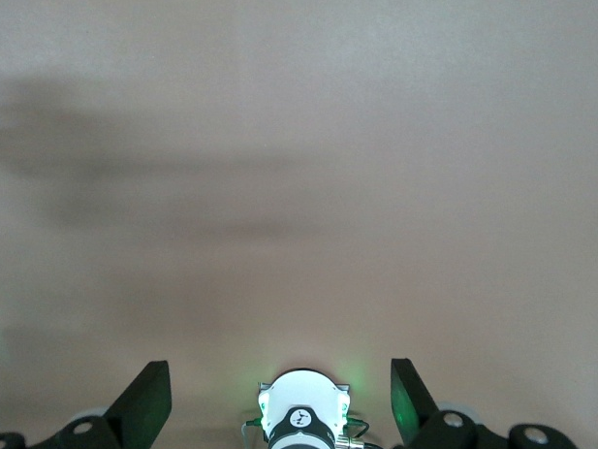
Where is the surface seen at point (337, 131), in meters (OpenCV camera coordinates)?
(0.062, -0.148, 0.599)

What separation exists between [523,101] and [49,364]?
1.027 m

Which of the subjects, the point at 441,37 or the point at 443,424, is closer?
the point at 443,424

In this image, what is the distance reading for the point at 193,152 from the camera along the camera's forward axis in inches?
24.62

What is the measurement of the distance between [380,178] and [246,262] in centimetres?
28.1

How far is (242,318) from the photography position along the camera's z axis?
28.78 inches

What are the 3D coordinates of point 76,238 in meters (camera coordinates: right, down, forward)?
(-0.410, 0.025, 0.693)

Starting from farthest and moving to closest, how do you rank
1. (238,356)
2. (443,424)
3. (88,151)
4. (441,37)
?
1. (238,356)
2. (88,151)
3. (441,37)
4. (443,424)

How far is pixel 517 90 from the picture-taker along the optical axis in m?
0.562

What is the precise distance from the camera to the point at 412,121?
23.10 inches

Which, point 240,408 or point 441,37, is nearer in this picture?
point 441,37

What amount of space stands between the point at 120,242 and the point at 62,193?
12.9cm

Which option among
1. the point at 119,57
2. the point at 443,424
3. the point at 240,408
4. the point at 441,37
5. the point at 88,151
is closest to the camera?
the point at 443,424

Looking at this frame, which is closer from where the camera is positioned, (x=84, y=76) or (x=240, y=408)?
(x=84, y=76)

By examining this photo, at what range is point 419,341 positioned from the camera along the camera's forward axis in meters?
0.725

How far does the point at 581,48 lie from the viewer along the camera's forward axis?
53.7 cm

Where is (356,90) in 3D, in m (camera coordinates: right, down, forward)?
(0.088, -0.206, 0.577)

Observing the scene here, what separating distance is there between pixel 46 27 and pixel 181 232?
0.372 m

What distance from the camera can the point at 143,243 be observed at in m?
0.688

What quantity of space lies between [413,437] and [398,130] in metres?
0.545

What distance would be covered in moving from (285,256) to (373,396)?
36.5 centimetres

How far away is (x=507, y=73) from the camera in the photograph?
21.82 inches

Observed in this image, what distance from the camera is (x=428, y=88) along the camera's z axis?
0.569m
